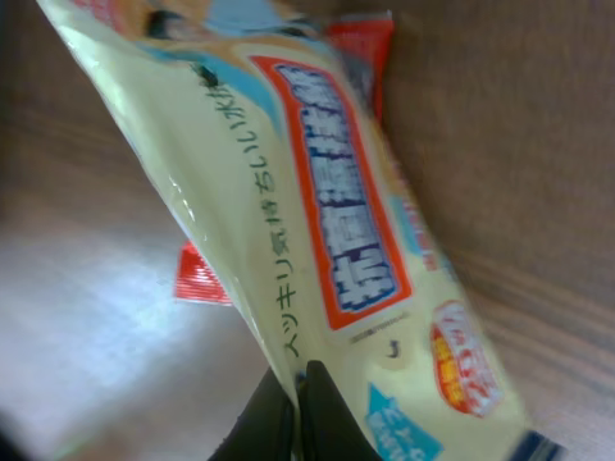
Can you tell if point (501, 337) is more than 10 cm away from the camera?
Yes
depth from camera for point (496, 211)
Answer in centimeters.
It's about 21.2 cm away.
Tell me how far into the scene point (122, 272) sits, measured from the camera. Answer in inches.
Approximately 13.2 in.
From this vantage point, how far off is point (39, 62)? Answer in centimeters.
37.1 cm or so.
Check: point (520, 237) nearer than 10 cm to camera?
No
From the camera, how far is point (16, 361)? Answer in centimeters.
Looks like 40.9 cm.
